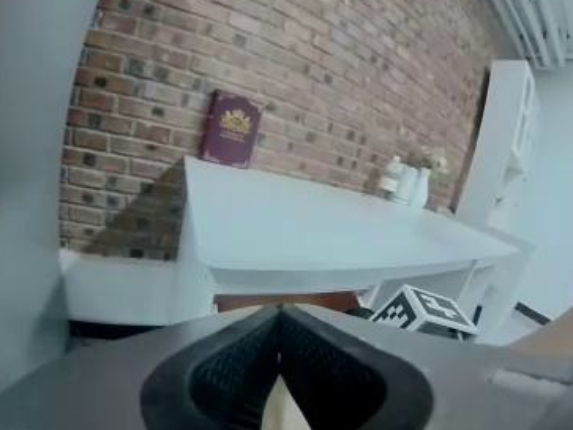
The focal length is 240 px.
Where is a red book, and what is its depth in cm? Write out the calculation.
Position in the image: (231, 130)
Opposite edges: (208, 124), (255, 135)
Size in the image = √((255 − 208)² + (135 − 124)²) = 48 px
True size ≈ 15.2 cm
Distance from the camera = focal length × true size ÷ size in the image = 240 × 15.2 ÷ 48 = 76.0 cm
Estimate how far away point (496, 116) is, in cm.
129.2
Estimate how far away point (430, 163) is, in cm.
107.0
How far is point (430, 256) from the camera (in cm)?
40.0
